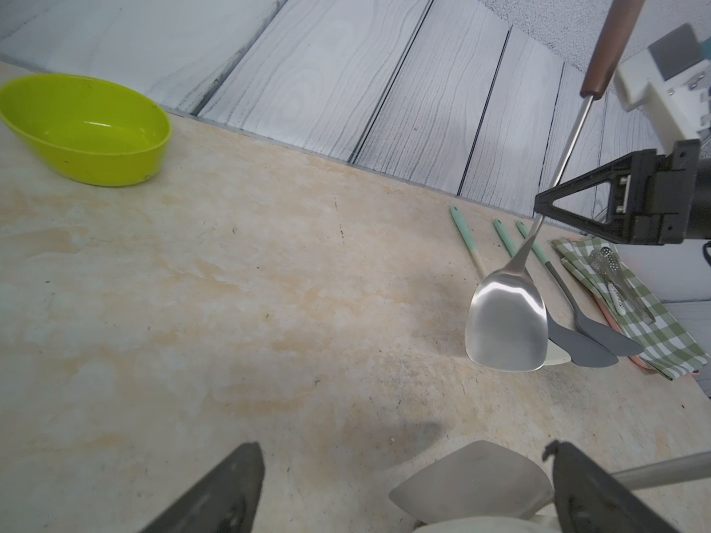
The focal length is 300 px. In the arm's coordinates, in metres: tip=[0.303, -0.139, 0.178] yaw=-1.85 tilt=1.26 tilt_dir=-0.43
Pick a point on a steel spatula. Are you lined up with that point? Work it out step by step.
Steel spatula: pixel (505, 323)
Going straight down, the gripper lands at: (293, 520)
Gap right in the picture ~ 0.144 m
Gap up in the picture ~ 0.136 m
Picture right, in the arm's axes = (cos(yaw), sin(yaw)) = (cos(-1.85), sin(-1.85)) = (-0.276, -0.961)
Picture up, in the arm's axes = (-sin(yaw), cos(yaw)) = (0.961, -0.276)
Move = gap right * picture right + gap up * picture up = 0.144 * (-0.276, -0.961) + 0.136 * (0.961, -0.276) = (0.091, -0.176) m
Goal = tip + move = (0.303, -0.139) + (0.091, -0.176) = (0.394, -0.315) m
Distance to move = sqrt(0.091**2 + (-0.176)**2) = 0.198 m
Lined up (within 0.02 m)? 0.198 >= 0.02, so no
